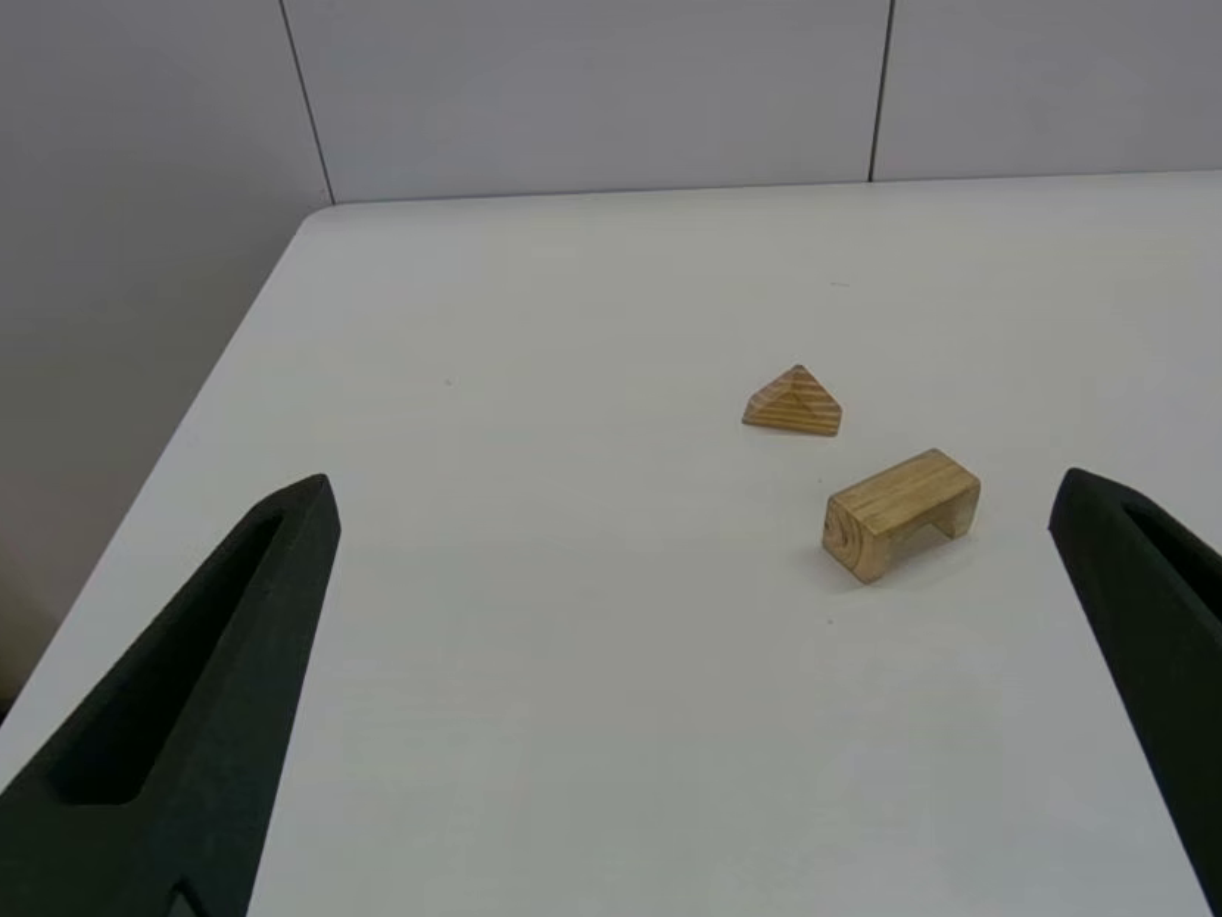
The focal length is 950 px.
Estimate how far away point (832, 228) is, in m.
0.641
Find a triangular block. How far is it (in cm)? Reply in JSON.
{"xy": [792, 406], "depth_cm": 47.9}
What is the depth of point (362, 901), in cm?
30.4
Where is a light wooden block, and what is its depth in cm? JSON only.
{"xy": [923, 495], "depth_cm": 39.3}
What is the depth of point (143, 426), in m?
0.856
